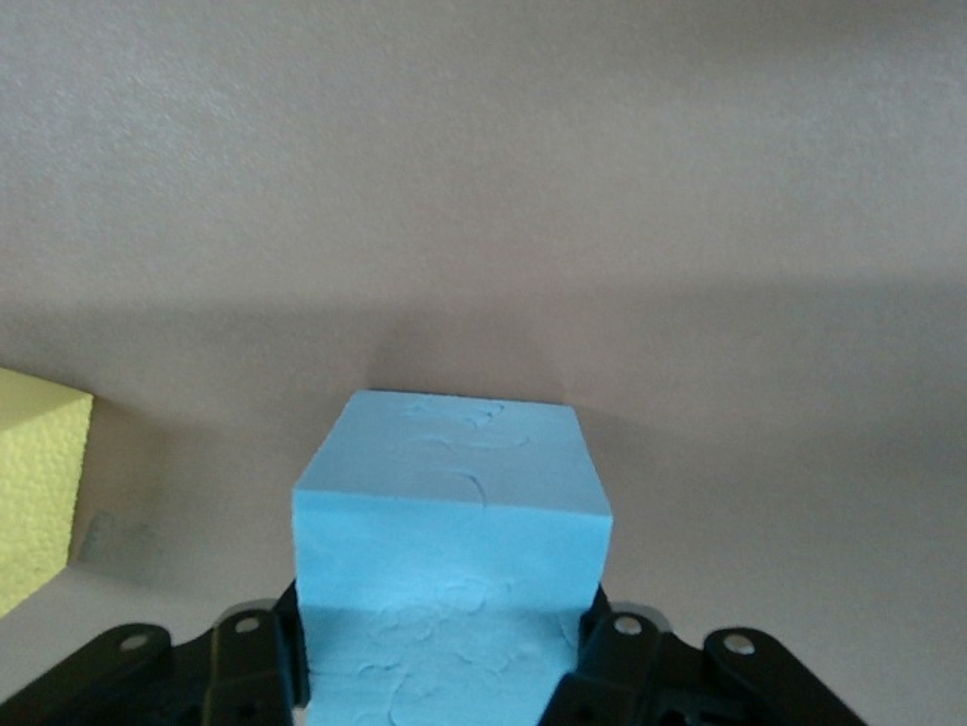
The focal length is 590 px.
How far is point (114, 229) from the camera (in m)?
0.155
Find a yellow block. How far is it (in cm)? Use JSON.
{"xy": [46, 416], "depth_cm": 15.1}
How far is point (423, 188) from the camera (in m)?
0.151
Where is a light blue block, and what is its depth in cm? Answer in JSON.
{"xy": [451, 518], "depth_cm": 11.2}
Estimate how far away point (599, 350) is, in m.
0.161
